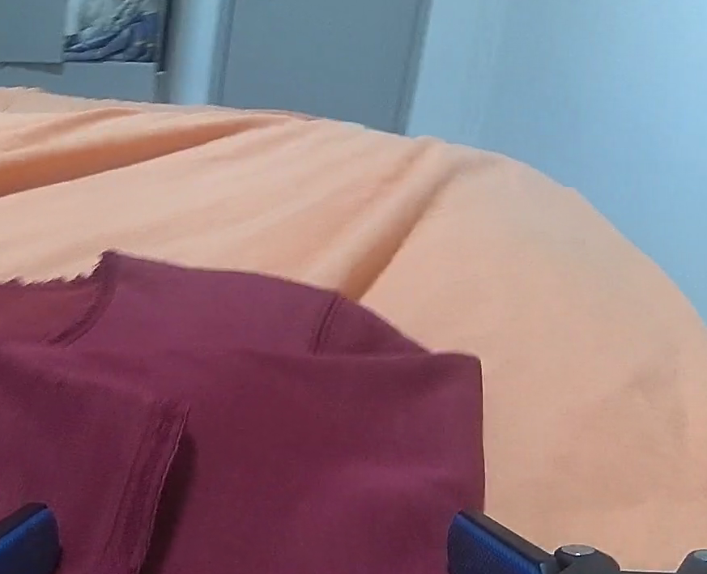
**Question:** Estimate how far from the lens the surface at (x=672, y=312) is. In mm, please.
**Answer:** approx. 366 mm

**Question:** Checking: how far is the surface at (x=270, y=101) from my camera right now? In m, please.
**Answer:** approx. 2.648 m

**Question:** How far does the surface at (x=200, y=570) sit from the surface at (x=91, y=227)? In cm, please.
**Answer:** approx. 25.2 cm

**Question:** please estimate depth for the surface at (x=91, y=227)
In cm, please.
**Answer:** approx. 33.2 cm

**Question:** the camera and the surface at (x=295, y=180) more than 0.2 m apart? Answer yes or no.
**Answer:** yes

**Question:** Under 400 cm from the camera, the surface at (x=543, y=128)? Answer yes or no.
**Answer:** yes

